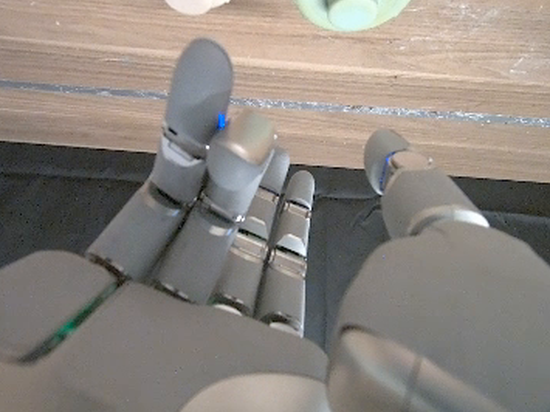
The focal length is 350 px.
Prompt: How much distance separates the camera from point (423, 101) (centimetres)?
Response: It's about 34.0 cm away.

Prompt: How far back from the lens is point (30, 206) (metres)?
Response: It's 0.587 m away.

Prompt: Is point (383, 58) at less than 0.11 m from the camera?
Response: no

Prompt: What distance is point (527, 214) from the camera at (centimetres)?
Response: Looks like 63.8 cm.

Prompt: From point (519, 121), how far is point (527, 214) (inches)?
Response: Roughly 13.3 in in a straight line.

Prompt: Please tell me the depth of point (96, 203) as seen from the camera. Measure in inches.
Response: I'd estimate 23.1 in.

